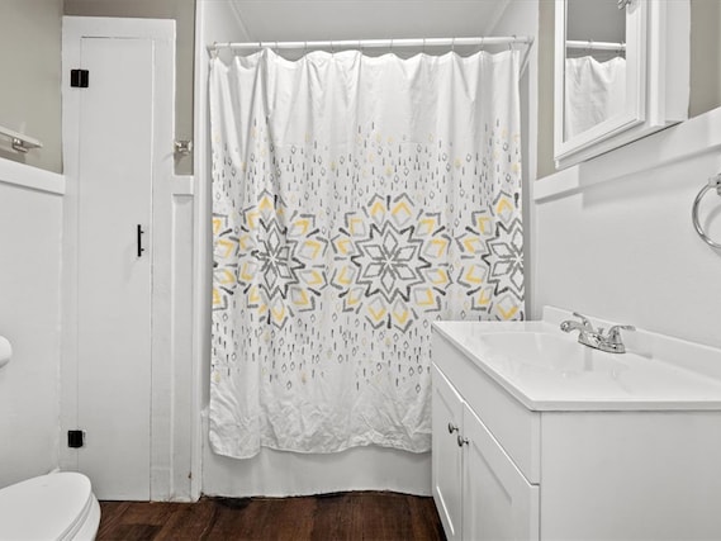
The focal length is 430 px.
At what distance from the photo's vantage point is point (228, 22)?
2.21 meters

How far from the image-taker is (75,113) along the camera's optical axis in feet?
6.16

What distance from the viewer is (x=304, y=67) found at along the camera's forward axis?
6.35ft

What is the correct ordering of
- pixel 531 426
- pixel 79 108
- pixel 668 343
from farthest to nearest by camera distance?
pixel 79 108
pixel 668 343
pixel 531 426

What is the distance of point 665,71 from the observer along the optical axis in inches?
40.5

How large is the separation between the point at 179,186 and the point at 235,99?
18.6 inches

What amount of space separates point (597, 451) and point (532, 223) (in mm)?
1255

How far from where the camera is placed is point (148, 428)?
191 centimetres

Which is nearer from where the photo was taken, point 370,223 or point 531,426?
point 531,426

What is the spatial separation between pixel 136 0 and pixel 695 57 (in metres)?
2.08

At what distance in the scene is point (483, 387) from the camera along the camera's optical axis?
1.09 meters

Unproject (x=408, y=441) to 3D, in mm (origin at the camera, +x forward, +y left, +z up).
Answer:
(1954, -217, -772)

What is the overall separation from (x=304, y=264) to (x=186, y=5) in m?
1.23

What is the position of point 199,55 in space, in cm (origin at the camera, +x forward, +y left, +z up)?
(189, 70, 94)

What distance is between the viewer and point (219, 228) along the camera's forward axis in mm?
1929

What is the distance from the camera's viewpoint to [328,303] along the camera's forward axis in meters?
1.97

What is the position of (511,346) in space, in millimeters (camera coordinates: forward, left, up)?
(1441, -502, -253)

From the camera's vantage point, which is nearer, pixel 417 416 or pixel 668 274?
pixel 668 274

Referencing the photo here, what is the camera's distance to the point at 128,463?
1.91 m

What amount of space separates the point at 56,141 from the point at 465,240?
1.81 meters

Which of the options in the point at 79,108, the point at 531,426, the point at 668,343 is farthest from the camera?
the point at 79,108

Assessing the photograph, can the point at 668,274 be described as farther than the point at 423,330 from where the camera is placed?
No

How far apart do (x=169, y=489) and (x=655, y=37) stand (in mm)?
2342
